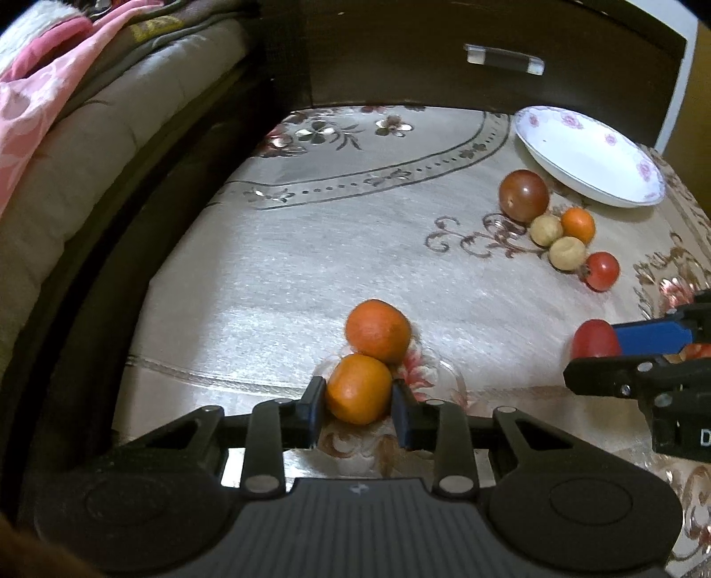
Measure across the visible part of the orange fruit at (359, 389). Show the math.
True size ≈ 3.1 cm
Edge pixels: (351, 423), (367, 356)
Size in the image = √((367 − 351)² + (423 − 356)²) = 69 px
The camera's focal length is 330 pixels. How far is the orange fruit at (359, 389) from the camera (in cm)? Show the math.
Depth = focal length × true size ÷ size in the image = 330 × 3.1 ÷ 69 = 14.8 cm
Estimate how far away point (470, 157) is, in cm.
28.9
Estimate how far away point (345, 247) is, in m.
0.228
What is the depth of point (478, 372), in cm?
17.4
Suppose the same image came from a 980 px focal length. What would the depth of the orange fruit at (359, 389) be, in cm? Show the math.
Depth = focal length × true size ÷ size in the image = 980 × 3.1 ÷ 69 = 44.0 cm
